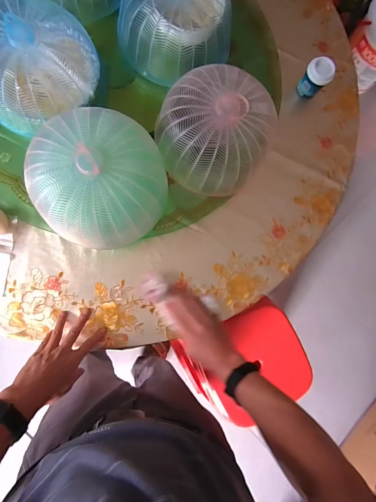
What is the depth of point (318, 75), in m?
0.612
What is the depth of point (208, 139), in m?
0.507
